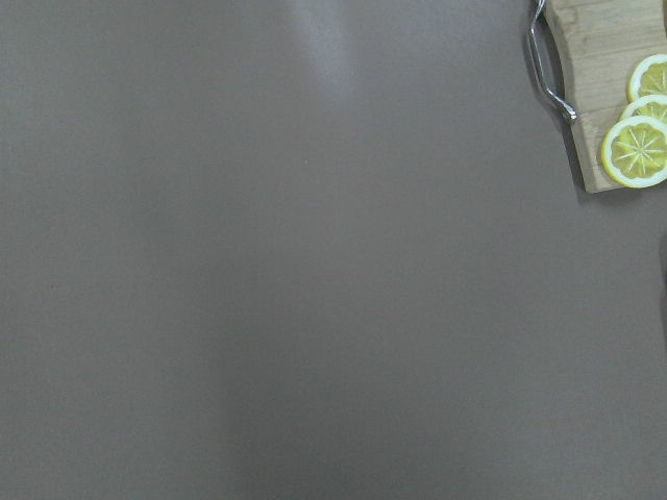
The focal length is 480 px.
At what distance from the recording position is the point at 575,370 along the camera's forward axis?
396 mm

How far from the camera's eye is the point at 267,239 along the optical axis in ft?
1.302

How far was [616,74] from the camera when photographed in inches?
15.49

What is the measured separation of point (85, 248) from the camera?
1.288ft

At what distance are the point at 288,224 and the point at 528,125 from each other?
21.8cm

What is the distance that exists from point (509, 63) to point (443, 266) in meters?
0.181

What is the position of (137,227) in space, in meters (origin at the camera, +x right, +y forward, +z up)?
(-0.160, 0.395, 0.021)

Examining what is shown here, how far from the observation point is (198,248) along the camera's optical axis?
395mm

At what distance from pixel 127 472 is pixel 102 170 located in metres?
0.243

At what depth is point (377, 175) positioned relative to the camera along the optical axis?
40.2cm

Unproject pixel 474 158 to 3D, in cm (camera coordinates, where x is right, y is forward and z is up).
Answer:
(11.7, 40.5, 7.9)

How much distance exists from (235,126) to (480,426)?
0.317m

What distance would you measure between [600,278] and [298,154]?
271 mm

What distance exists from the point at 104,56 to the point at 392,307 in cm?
31.7

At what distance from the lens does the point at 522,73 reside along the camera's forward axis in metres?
0.409

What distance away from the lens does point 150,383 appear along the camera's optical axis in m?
0.387

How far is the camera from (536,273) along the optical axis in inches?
15.76

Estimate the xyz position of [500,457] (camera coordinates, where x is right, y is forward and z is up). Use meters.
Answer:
(0.134, 0.390, -0.165)
